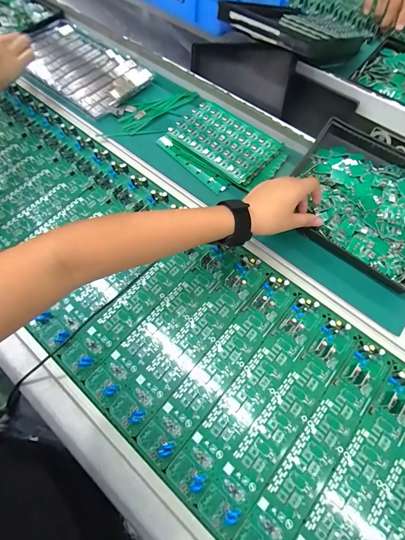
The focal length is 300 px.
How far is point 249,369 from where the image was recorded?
38.7 cm

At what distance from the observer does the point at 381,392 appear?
36.8 cm

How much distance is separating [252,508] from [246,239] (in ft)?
0.982

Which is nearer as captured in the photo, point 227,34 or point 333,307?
point 333,307

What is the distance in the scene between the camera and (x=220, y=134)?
0.502 meters

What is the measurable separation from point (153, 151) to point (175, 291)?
0.911 feet

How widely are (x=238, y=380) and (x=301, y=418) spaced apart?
86 mm

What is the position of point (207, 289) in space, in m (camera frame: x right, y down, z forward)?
(0.007, 0.027, 0.431)

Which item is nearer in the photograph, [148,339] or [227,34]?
[148,339]

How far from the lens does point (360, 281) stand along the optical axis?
1.370 ft

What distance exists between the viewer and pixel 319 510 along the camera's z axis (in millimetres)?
328

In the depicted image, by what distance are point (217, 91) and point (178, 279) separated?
36.1cm

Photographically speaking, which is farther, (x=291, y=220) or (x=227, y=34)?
(x=227, y=34)

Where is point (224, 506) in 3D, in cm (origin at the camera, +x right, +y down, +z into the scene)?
(2.5, 25.7, 33.4)

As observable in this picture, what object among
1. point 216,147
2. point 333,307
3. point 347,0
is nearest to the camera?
point 333,307

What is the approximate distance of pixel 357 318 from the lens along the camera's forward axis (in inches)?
15.72

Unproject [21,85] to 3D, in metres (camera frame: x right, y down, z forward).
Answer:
(-0.372, -0.383, 0.610)

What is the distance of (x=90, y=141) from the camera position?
540 millimetres

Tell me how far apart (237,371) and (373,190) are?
0.318 meters

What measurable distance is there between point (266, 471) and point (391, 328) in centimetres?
23.7

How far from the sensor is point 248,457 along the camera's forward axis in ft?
1.149

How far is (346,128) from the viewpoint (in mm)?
429

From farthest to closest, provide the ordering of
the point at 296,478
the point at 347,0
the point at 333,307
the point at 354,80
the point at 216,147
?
the point at 347,0 > the point at 354,80 > the point at 216,147 > the point at 333,307 > the point at 296,478
